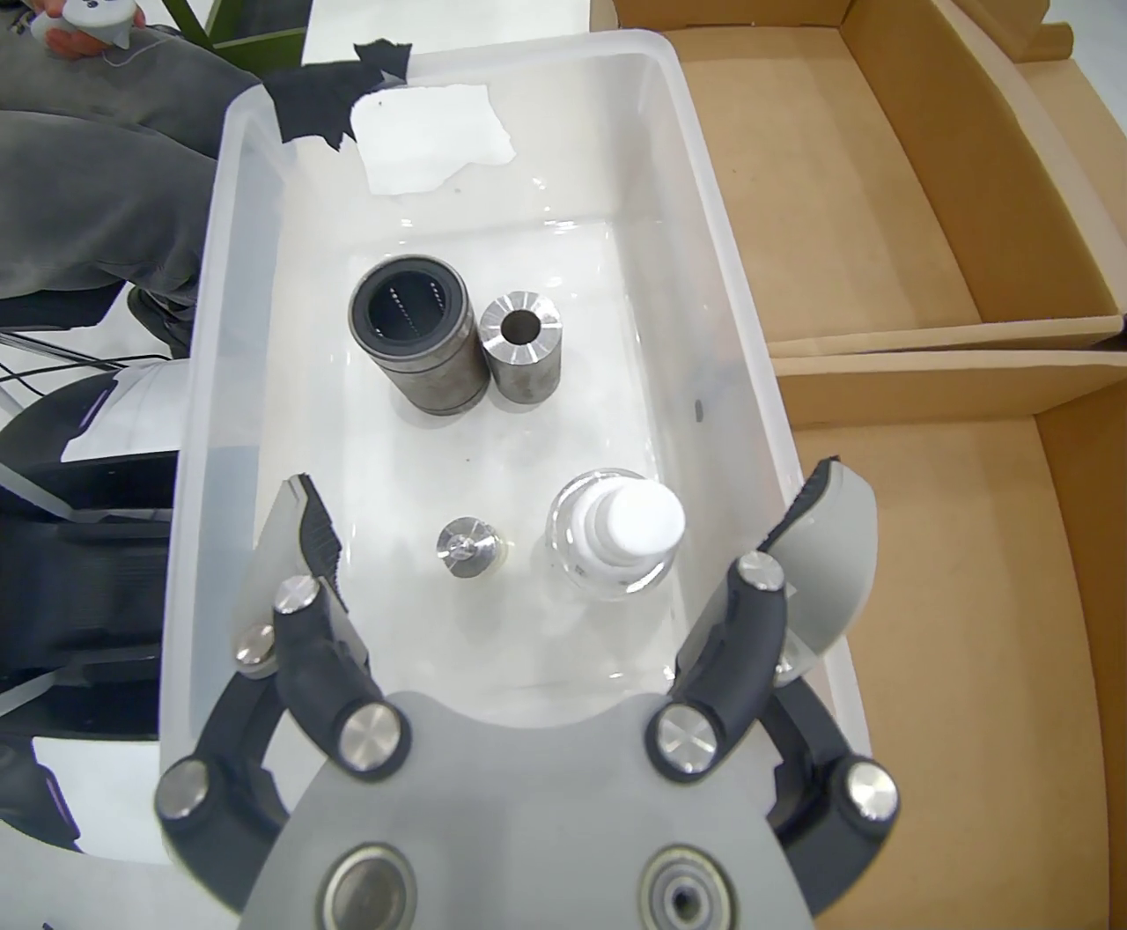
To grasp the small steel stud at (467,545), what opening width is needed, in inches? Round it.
1 in or so.
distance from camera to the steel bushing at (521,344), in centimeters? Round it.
The camera is 21 cm from the steel bushing at (521,344).
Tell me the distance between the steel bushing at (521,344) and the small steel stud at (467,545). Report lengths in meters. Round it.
Approximately 0.10 m.
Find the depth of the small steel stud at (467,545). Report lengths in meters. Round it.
Roughly 0.17 m.
